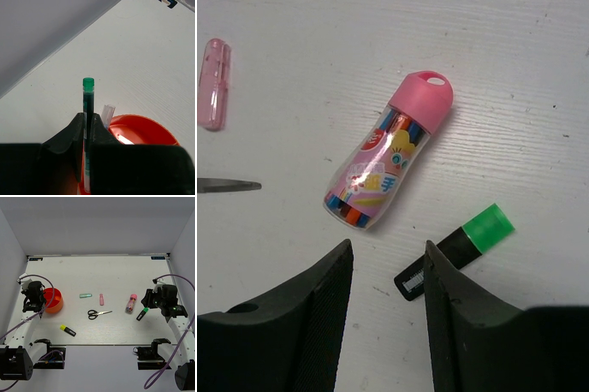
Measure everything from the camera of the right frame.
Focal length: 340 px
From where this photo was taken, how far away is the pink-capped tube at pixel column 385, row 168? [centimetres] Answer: approximately 25.0 cm
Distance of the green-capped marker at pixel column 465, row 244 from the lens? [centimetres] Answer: approximately 26.1 cm
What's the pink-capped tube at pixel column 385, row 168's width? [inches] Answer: approximately 1.5 in
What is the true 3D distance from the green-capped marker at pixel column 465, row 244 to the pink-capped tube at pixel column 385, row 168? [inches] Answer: approximately 3.4 in
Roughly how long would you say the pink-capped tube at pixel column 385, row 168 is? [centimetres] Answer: approximately 13.6 cm
